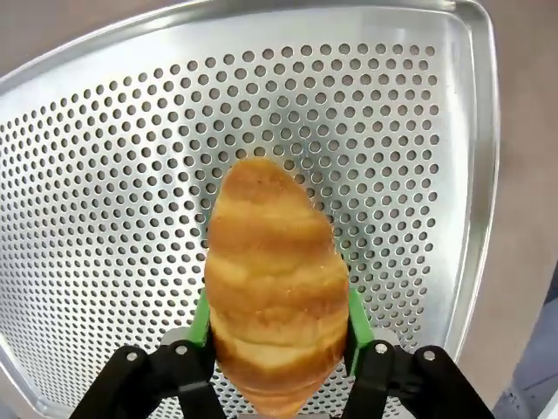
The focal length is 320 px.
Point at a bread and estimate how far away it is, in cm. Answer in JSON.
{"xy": [277, 285], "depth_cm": 10.3}
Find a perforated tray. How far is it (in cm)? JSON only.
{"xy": [367, 96], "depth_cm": 12.7}
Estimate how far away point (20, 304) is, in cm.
17.8
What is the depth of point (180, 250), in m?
0.155
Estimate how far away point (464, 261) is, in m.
0.154
